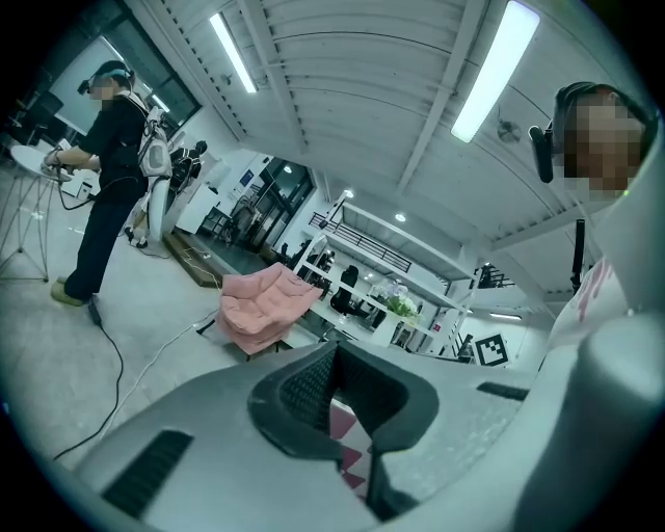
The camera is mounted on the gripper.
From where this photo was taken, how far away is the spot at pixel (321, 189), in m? 7.749 m
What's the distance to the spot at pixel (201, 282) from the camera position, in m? 1.763 m
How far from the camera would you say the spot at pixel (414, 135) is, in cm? 144.2 cm
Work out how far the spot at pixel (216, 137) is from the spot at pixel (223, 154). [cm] 44.2 cm
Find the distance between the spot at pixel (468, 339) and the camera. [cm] 350.0 cm
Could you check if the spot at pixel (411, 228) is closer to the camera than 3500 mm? no
